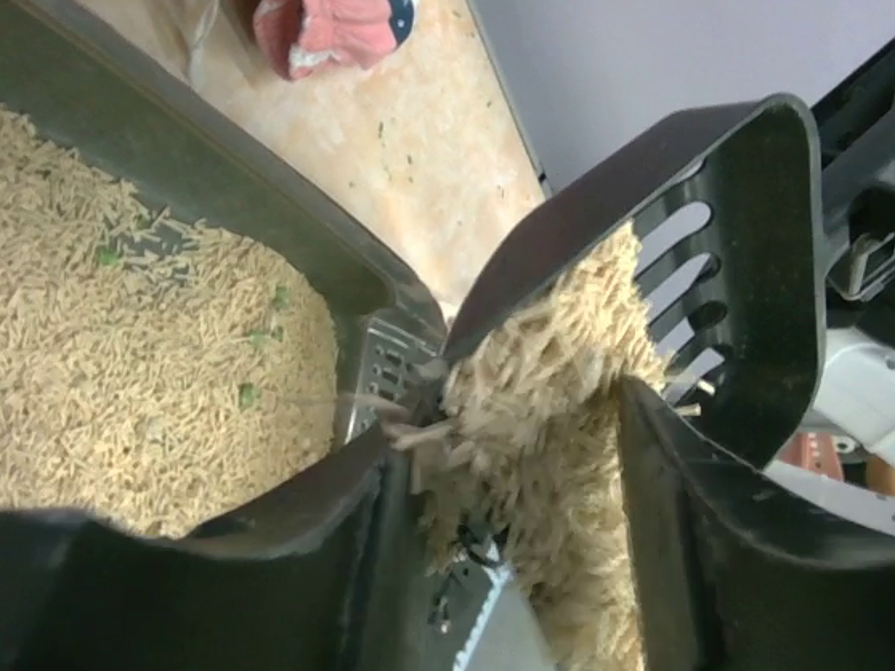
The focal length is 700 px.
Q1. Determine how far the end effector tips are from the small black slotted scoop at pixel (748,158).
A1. Measured at the fingertips, my distance to the small black slotted scoop at pixel (748,158) is 7.5 centimetres.

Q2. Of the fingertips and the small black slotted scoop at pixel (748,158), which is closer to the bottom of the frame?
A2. The fingertips are closer to the bottom edge than the small black slotted scoop at pixel (748,158).

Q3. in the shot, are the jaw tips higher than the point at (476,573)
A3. Yes.

